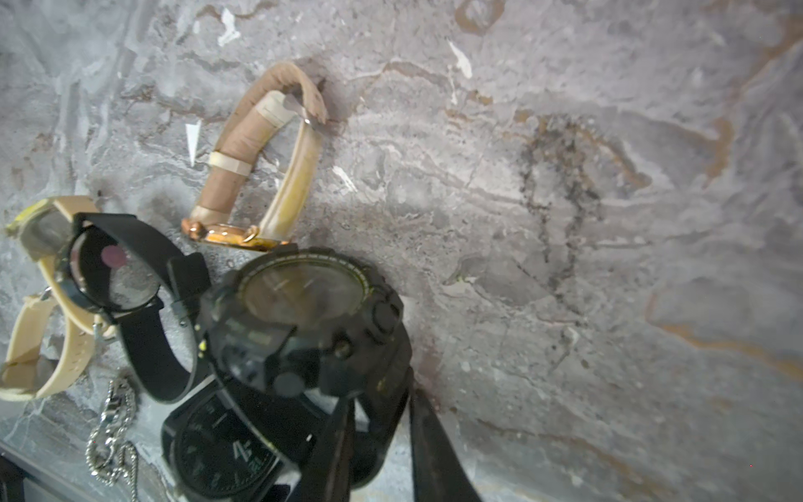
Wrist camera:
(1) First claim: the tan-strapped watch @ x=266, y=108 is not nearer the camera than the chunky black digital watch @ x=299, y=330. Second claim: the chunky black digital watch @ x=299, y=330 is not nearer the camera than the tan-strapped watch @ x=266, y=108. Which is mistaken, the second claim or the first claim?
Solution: the second claim
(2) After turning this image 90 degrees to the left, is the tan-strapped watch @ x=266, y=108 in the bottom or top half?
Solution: bottom
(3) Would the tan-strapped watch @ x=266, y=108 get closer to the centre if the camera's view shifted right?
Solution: no
